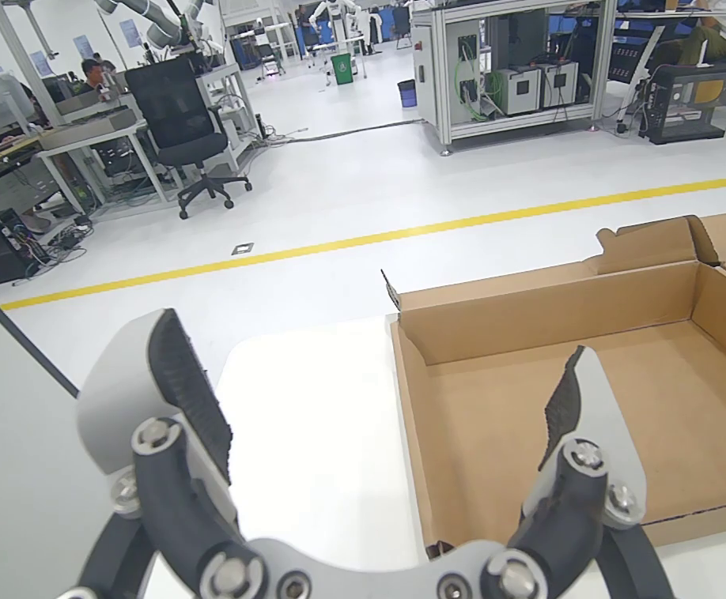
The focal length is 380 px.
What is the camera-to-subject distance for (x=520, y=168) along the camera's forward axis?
100.12 inches

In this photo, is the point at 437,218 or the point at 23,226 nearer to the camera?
the point at 437,218

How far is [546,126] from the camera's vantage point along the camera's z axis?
3096 mm

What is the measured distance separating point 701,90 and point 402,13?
4565 mm

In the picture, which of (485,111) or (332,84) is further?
(332,84)

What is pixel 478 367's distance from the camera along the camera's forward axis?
1.277 feet

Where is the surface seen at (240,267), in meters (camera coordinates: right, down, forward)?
(-0.706, -0.184, 2.218)

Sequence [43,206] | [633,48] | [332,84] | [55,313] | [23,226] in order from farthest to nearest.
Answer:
[332,84] > [43,206] > [23,226] > [633,48] > [55,313]

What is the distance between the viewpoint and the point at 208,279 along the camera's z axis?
218.3 cm

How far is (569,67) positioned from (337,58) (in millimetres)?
3798

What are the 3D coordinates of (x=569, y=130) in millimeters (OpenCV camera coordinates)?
(1611, -1319, 2936)

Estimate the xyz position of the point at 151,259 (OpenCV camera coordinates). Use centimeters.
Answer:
(-142.0, -26.8, 256.6)

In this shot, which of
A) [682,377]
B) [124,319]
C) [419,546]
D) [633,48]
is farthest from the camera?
[633,48]

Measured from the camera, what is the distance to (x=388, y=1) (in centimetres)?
540.8

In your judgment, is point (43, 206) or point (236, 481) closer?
point (236, 481)

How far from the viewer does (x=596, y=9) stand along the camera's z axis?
2.504 meters

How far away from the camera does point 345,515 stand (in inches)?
11.83

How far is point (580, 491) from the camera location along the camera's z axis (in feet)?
0.227

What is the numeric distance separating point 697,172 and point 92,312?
3668 mm

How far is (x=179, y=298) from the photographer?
2.107 metres

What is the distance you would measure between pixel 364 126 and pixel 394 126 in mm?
328

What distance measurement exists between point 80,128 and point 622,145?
415.8 centimetres

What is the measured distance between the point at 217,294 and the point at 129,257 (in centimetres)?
109.6
